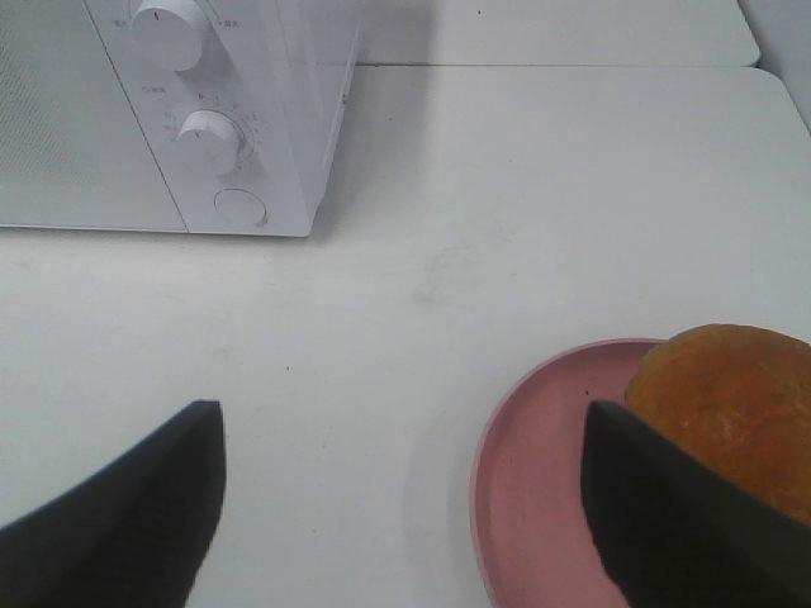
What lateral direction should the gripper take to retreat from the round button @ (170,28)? right
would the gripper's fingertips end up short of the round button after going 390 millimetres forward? Nope.
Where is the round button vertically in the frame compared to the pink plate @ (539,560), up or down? up
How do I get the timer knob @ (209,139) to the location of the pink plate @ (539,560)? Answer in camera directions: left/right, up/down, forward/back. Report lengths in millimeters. 183 right; 226 down; 48 back
